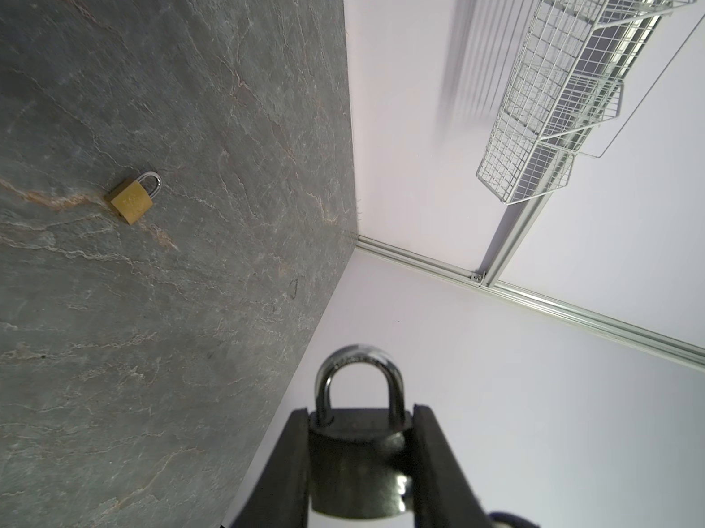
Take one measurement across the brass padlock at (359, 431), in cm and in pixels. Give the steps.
Actual span ≈ 2.6 cm
Opposite edges: (309, 431), (406, 432)
Span in the image = sqrt((406 - 309)^2 + (432 - 431)^2) = 97 px
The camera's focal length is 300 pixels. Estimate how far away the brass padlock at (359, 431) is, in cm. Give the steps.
Distance from the camera = focal length * actual span / span in the image = 300 * 2.6 / 97 = 8.0 cm
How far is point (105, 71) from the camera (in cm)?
19.9
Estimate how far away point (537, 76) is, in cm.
43.3
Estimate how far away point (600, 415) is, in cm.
70.2
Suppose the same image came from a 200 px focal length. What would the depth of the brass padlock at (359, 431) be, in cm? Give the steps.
Distance from the camera = focal length * actual span / span in the image = 200 * 2.6 / 97 = 5.4 cm
